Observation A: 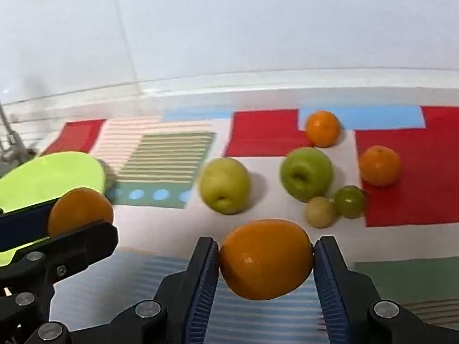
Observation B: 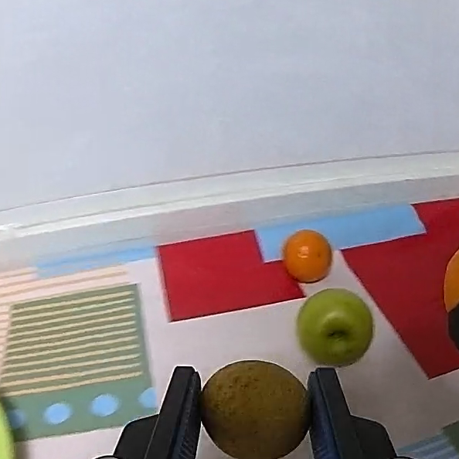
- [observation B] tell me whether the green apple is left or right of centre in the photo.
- Right
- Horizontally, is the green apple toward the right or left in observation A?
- Right
